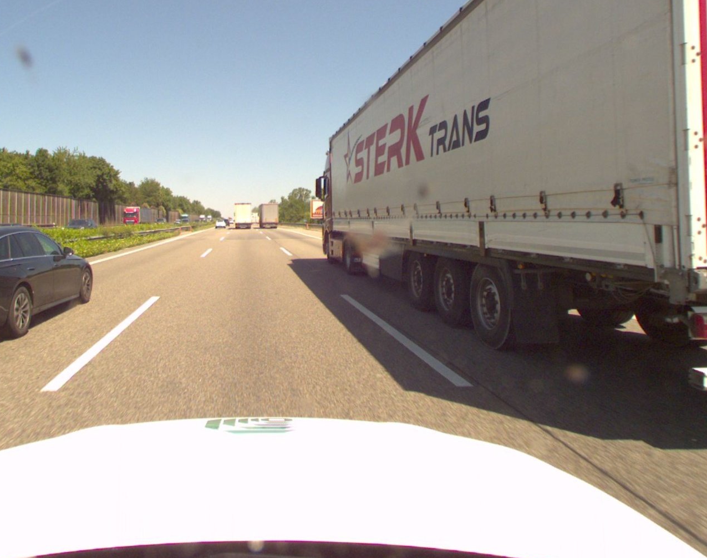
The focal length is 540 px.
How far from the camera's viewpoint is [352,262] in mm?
14569

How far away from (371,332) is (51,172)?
76.9 metres

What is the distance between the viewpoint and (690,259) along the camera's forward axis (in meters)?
3.79

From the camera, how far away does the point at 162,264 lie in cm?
1798

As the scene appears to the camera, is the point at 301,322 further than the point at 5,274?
Yes

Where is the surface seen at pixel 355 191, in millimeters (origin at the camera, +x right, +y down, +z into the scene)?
(-25, -2100, 13143)

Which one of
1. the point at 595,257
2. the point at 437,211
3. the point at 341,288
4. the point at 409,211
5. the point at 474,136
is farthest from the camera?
the point at 341,288

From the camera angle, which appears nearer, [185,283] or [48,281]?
[48,281]

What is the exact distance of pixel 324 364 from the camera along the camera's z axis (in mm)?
5795

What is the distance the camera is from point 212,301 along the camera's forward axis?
384 inches

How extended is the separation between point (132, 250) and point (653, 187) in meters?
26.8

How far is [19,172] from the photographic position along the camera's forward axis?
6287 centimetres

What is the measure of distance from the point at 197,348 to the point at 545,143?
418cm

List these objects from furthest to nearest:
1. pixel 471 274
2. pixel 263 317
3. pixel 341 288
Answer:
pixel 341 288 → pixel 263 317 → pixel 471 274

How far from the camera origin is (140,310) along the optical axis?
28.4 feet

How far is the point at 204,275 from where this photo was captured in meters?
14.3

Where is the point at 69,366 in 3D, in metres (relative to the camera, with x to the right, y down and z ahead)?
(-2.98, 0.93, 5.30)

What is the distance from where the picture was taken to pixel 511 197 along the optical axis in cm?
574

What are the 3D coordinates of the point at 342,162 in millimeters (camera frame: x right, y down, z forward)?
(-359, -3191, 14842)

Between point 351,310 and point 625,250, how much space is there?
17.2 ft

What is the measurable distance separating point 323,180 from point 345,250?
13.6 feet

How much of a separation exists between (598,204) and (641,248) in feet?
1.72

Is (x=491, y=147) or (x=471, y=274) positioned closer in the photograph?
(x=491, y=147)
